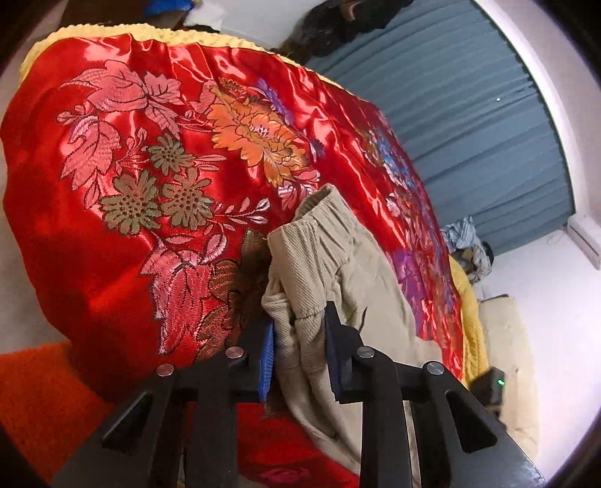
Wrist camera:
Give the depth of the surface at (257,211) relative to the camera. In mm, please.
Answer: 151 mm.
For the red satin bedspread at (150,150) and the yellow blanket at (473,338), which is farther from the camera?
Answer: The yellow blanket is farther.
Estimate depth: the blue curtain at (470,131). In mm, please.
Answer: It's roughly 1603 mm from the lens.
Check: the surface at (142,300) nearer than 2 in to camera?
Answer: nope
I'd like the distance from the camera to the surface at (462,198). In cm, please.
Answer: 189.4 cm, roughly.
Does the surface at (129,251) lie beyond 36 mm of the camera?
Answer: yep
